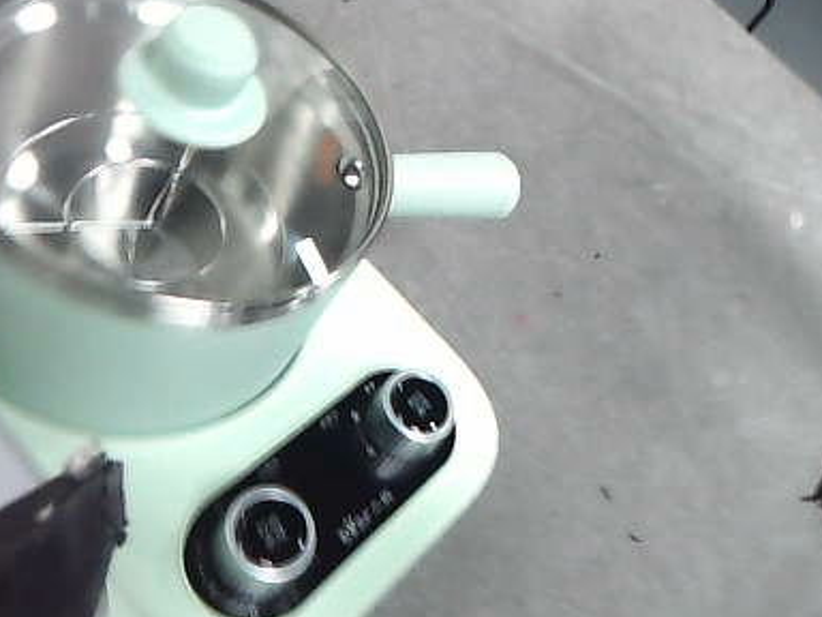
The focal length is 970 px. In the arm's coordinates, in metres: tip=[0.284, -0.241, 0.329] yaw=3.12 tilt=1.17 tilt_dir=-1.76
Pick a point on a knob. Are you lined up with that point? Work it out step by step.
Knob: pixel (409, 423)
Where the gripper would land if it went straight down: below the picture
Gap right in the picture ~ 0.061 m
Gap up in the picture ~ 0.168 m
Picture right, in the arm's axes = (cos(yaw), sin(yaw)) = (cos(3.12), sin(3.12)) = (-1.000, 0.022)
Picture up, in the arm's axes = (-sin(yaw), cos(yaw)) = (-0.022, -1.000)
Move = gap right * picture right + gap up * picture up = 0.061 * (-1.000, 0.022) + 0.168 * (-0.022, -1.000) = (-0.065, -0.167) m
Goal = tip + move = (0.284, -0.241) + (-0.065, -0.167) = (0.219, -0.408) m
Distance to move = sqrt((-0.065)**2 + (-0.167)**2) = 0.179 m
Lined up (within 0.02 m)? 0.179 >= 0.02, so no
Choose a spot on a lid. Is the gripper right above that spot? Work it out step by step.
Lid: pixel (140, 129)
Where the gripper would land if it went straight down: below the picture
Gap right in the picture ~ -0.069 m
Gap up in the picture ~ 0.193 m
Picture right, in the arm's axes = (cos(yaw), sin(yaw)) = (cos(3.12), sin(3.12)) = (-1.000, 0.022)
Picture up, in the arm's axes = (-sin(yaw), cos(yaw)) = (-0.022, -1.000)
Move = gap right * picture right + gap up * picture up = -0.069 * (-1.000, 0.022) + 0.193 * (-0.022, -1.000) = (0.065, -0.195) m
Goal = tip + move = (0.284, -0.241) + (0.065, -0.195) = (0.349, -0.436) m
Distance to move = sqrt(0.065**2 + (-0.195)**2) = 0.206 m
Lined up (within 0.02 m)? 0.206 >= 0.02, so no
